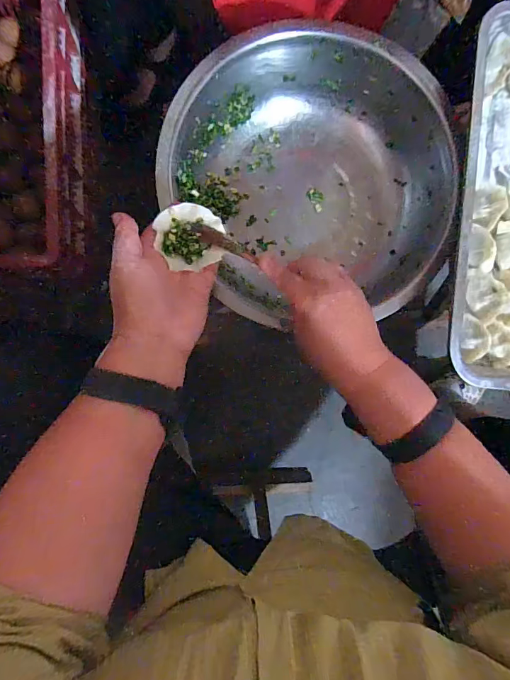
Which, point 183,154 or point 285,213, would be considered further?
point 285,213

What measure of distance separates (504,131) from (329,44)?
22.6 cm

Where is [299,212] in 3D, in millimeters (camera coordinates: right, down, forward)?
(63, -179, 555)

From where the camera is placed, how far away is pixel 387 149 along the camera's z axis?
0.516 m

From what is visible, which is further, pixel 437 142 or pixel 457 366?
pixel 437 142

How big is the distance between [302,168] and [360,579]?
0.492 metres

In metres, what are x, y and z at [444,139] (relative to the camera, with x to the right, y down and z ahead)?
(0.223, -0.236, 0.465)

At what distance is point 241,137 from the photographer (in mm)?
525

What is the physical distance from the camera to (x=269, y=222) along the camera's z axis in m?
0.549

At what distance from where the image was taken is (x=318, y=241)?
0.552 metres

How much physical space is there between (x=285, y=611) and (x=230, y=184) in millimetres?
478

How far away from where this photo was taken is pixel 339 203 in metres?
0.554

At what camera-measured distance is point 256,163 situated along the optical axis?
0.541 meters

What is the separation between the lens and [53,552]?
281 millimetres

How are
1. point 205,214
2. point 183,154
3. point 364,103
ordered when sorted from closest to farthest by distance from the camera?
point 205,214 < point 183,154 < point 364,103

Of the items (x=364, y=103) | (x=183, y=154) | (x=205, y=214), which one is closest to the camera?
(x=205, y=214)

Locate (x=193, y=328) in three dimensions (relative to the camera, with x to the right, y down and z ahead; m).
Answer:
(-0.053, -0.010, 0.340)

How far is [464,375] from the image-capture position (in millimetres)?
403

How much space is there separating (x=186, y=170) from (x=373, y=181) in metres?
0.252

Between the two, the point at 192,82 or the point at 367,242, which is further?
the point at 367,242

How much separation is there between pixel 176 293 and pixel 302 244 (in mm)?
267

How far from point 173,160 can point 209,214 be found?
100 mm

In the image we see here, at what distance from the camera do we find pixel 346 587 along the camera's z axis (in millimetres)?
316
